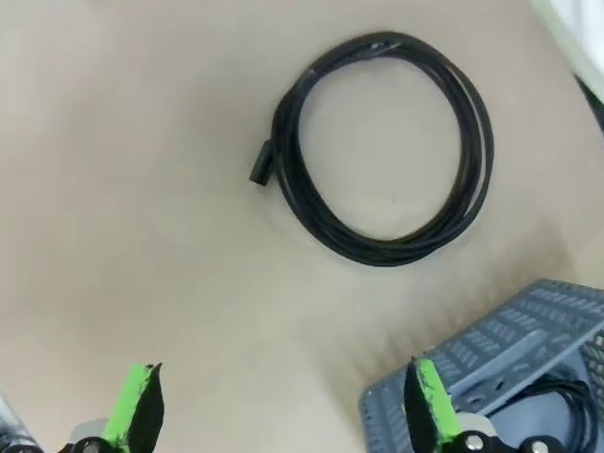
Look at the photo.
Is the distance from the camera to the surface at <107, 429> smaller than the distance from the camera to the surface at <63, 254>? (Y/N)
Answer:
Y
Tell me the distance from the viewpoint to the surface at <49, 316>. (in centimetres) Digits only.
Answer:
34.0
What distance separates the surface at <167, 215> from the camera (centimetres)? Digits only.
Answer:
33.8
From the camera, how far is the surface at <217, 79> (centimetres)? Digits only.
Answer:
33.2
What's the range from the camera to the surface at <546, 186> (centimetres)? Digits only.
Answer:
34.5
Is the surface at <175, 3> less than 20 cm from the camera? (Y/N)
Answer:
N
